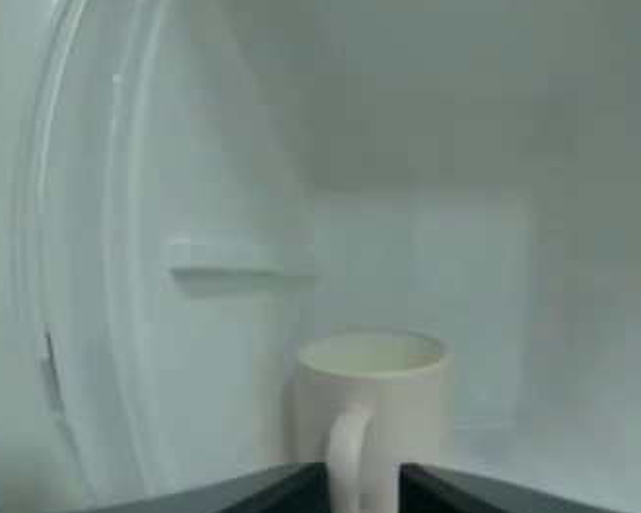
please estimate depth for the surface at (224, 239)
Give it in cm. Just the number.
Answer:
13.0
Depth to the surface at (591, 333), please. Give it in cm. Just the number.
Answer:
15.0
Depth of the surface at (531, 342) minus depth of the surface at (148, 442)? Give it in cm. Just the number.
Answer:
10.2
